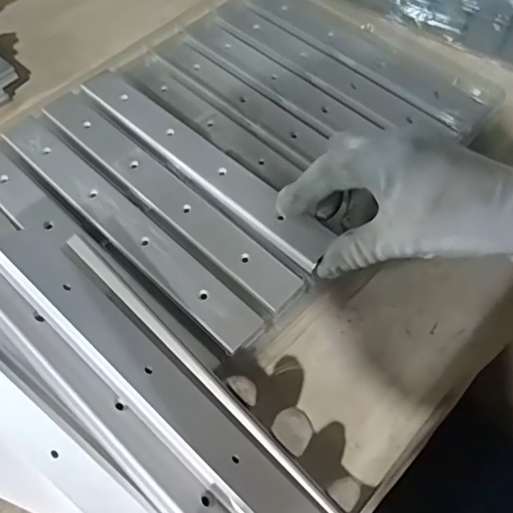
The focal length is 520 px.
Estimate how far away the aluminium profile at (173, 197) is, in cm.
38.8
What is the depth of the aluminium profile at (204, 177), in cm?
39.2
